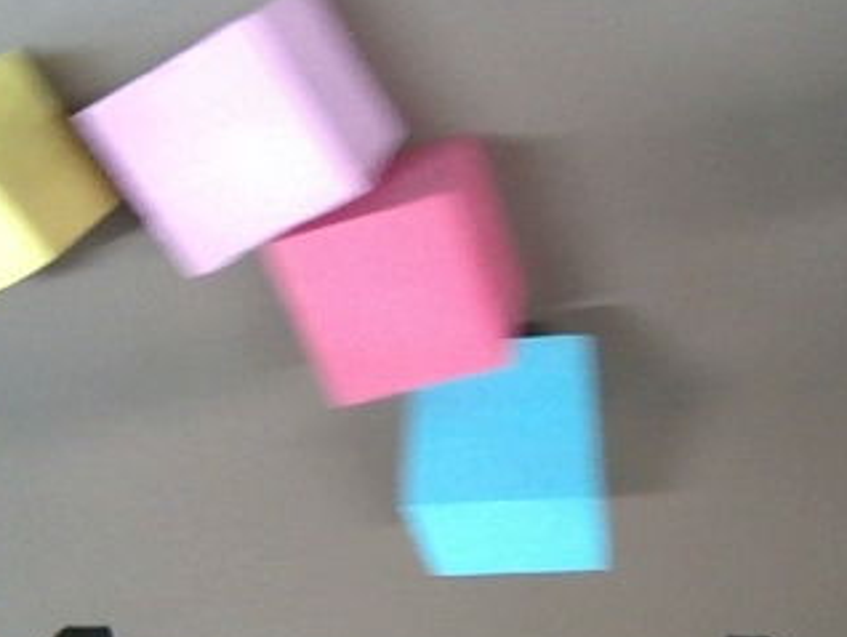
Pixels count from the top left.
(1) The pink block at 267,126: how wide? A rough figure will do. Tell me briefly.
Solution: Best guess: 6 cm.
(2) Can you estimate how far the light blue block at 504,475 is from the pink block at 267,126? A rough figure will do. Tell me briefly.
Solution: Just about 13 cm.
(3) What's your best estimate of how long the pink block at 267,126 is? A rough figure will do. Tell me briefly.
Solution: About 9 cm, I think.
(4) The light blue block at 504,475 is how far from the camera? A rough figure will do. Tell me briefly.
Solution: Roughly 33 cm.
